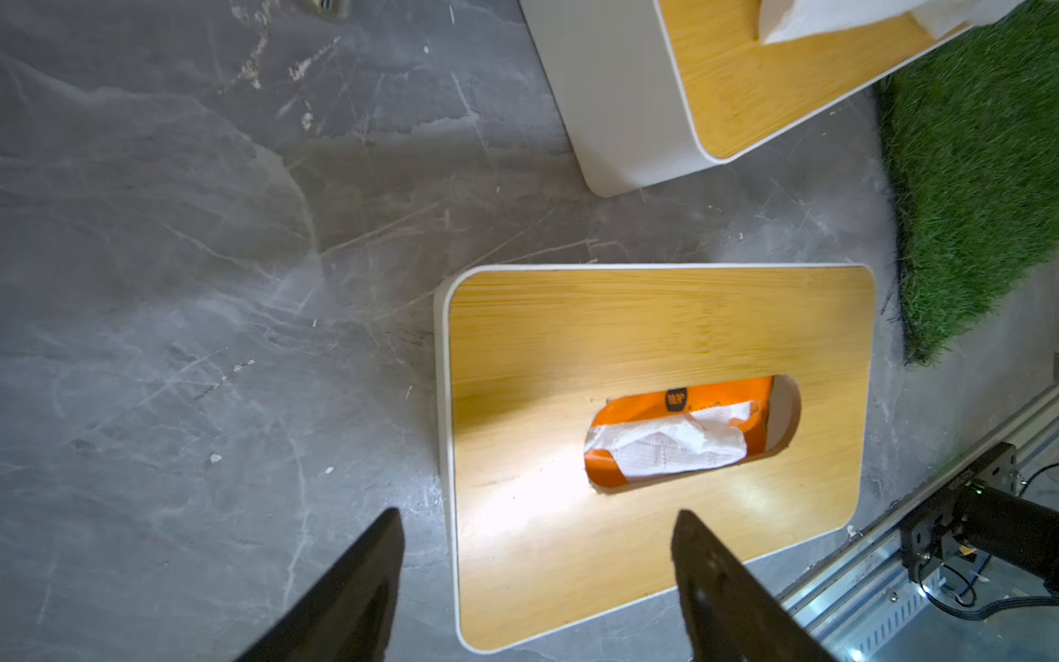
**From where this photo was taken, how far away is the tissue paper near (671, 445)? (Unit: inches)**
5.8 inches.

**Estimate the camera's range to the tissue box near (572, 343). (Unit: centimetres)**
12.9 centimetres.

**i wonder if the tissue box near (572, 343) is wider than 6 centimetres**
Yep.

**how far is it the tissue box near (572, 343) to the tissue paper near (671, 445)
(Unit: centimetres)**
6.0 centimetres.

